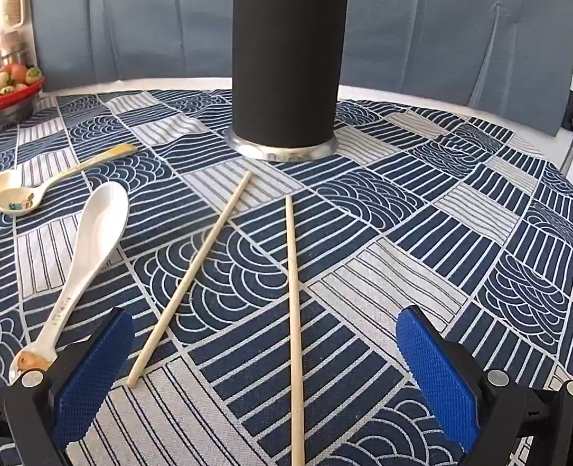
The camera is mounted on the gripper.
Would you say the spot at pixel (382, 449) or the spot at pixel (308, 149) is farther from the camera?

The spot at pixel (308, 149)

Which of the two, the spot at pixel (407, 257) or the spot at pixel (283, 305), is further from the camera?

The spot at pixel (407, 257)

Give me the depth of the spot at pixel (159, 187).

9.6 inches

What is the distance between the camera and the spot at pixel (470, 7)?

15.4 inches

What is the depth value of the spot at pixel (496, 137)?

16.6 inches

